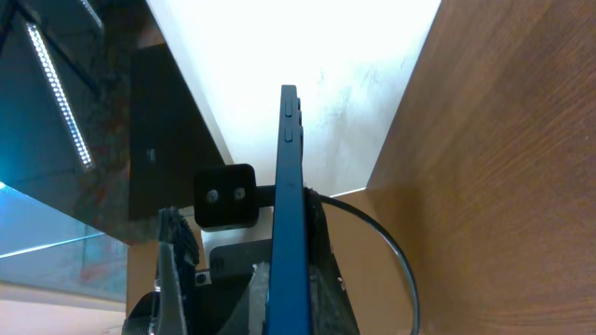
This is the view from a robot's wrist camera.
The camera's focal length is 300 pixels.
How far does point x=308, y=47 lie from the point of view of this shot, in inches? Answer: Depth: 17.5 in.
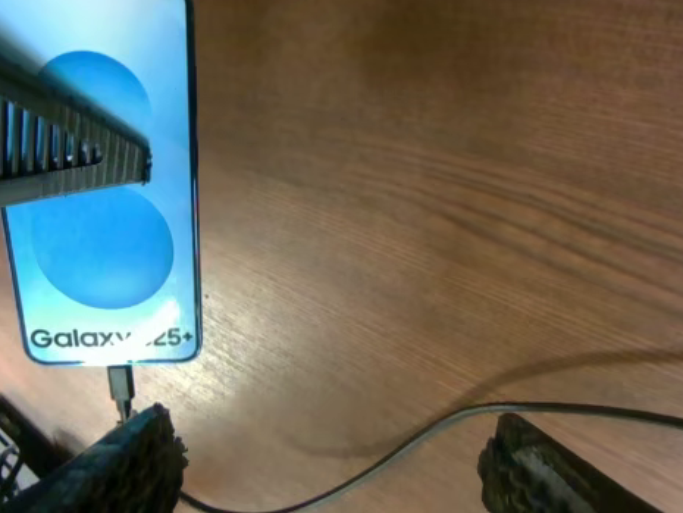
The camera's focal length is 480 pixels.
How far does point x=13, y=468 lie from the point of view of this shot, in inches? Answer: Depth: 16.8 in.
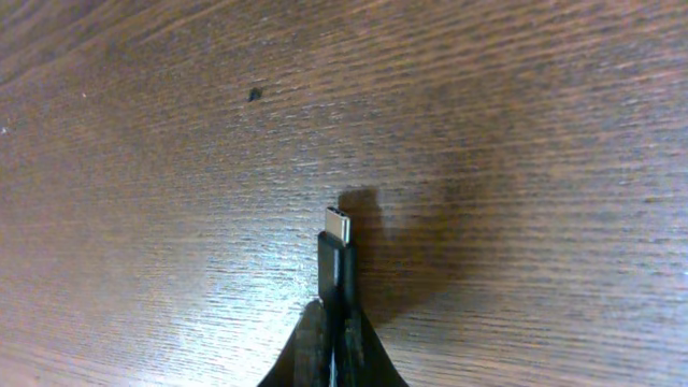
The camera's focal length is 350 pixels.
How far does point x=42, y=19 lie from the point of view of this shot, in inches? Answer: Depth: 4.6 in.
